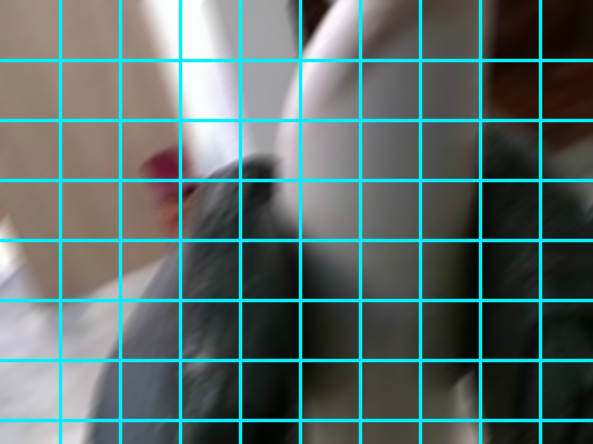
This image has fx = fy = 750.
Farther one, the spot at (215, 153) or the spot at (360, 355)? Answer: The spot at (215, 153).
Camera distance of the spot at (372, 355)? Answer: Roughly 3 inches.
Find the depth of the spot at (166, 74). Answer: Roughly 60 inches.
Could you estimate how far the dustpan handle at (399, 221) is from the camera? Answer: Roughly 3 inches.
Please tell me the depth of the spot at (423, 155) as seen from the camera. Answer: Roughly 3 inches.
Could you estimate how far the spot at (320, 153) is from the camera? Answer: Roughly 3 inches.
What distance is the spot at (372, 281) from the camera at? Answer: Roughly 3 inches.
